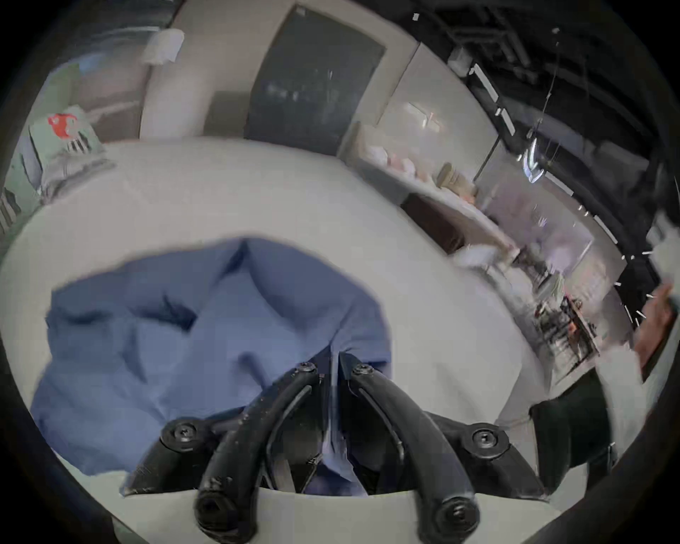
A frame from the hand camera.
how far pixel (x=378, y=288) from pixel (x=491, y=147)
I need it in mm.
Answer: 5946mm
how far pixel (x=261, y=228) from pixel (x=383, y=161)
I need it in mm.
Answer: 2571mm
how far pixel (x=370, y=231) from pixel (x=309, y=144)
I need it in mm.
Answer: 2585mm
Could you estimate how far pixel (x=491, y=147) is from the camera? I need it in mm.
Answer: 3561mm
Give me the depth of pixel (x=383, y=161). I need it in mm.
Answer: 2394mm
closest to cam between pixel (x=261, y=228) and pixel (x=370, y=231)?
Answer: pixel (x=261, y=228)
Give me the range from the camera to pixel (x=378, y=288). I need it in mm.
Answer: 365mm
